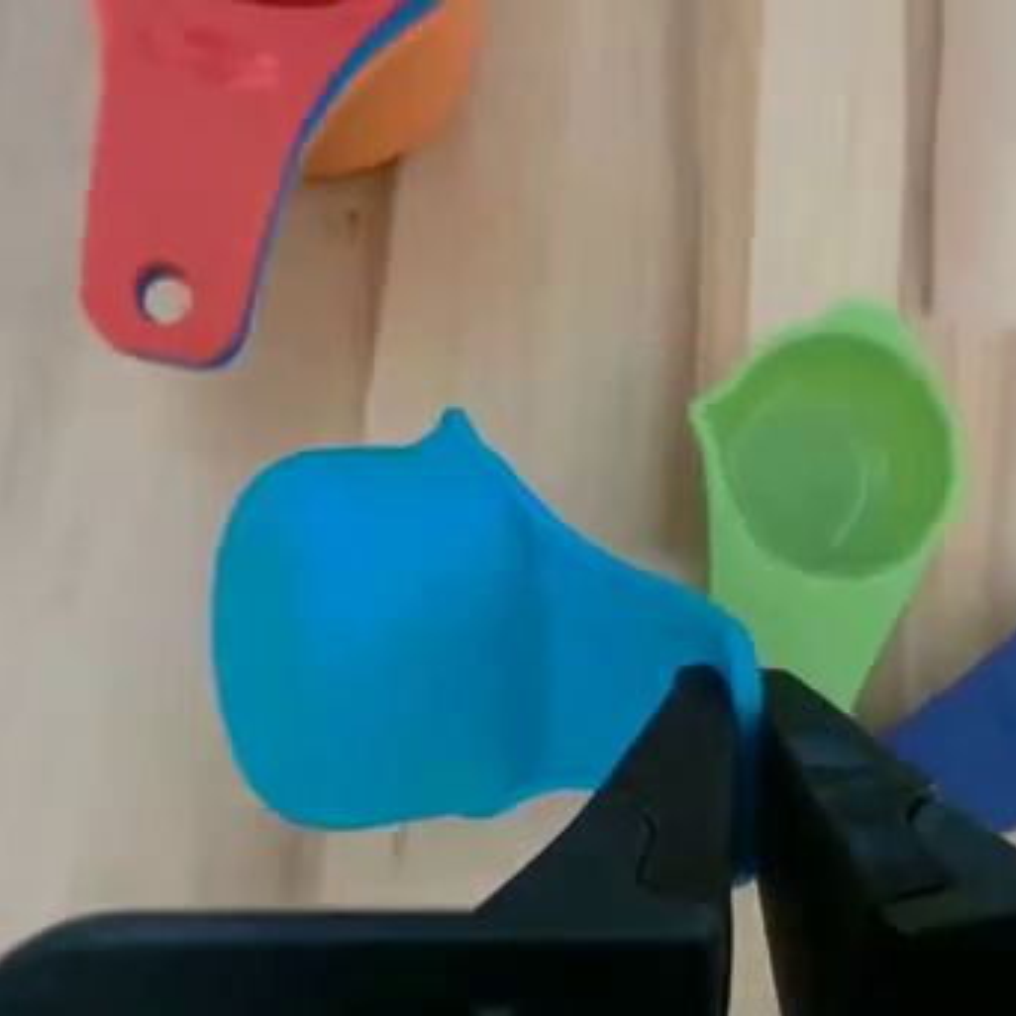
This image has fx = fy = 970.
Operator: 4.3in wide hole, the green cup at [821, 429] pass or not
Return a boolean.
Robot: true
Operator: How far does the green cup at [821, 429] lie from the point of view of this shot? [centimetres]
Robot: 23.4cm
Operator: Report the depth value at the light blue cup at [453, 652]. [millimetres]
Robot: 148mm
